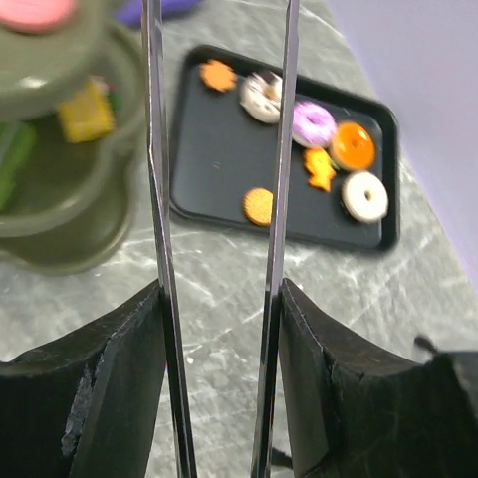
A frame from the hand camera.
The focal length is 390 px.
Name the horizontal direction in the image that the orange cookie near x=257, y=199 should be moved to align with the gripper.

Left

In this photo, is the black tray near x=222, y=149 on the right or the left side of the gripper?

Left

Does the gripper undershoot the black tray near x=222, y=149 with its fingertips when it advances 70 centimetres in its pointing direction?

No

